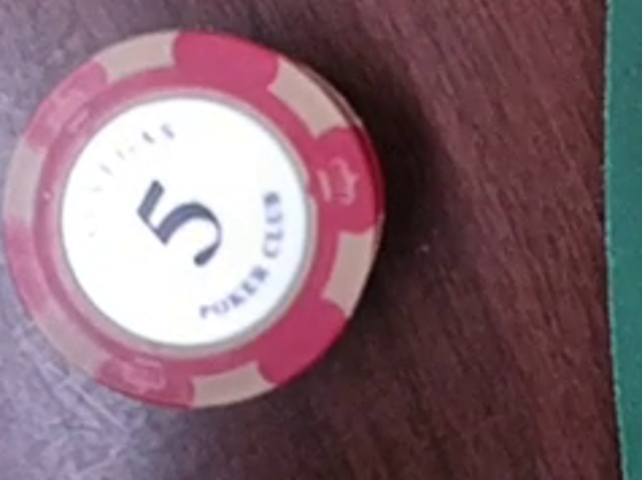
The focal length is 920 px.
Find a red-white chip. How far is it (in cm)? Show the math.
Location: (195, 187)
Opposite edges: (107, 384), (274, 51)
Size in pixels = sqrt((274 - 107)^2 + (384 - 51)^2) = 373 px
Physical size ≈ 3.9 cm
Distance from the camera = focal length * physical size / size in pixels = 920 * 3.9 / 373 = 9.6 cm
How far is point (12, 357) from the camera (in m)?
0.12
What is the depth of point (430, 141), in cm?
11.4
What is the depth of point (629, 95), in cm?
11.0
